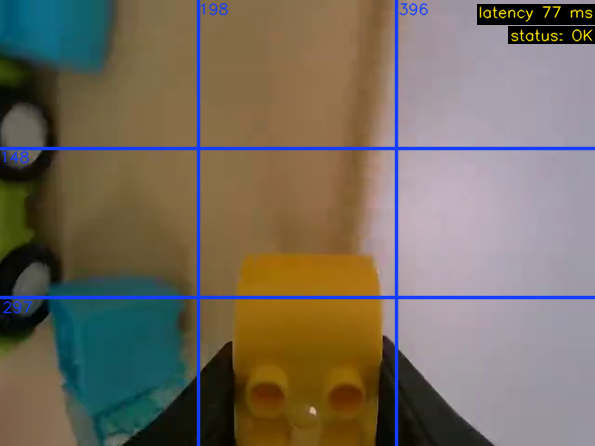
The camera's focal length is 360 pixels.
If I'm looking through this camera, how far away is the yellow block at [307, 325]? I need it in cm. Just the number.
7.5

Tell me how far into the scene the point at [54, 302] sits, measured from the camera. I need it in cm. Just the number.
11.3

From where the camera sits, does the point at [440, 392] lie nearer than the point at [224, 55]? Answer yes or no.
No.

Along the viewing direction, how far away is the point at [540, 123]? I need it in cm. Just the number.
11.9

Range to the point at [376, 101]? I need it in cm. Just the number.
11.6

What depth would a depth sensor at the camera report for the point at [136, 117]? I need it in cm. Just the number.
11.9

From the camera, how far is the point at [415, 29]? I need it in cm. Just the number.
11.3

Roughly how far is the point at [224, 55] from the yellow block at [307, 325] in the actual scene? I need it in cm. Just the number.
8.8

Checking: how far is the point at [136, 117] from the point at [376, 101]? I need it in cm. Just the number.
7.8

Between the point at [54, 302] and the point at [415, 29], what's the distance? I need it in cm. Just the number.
14.2

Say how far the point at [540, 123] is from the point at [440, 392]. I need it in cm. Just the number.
10.5

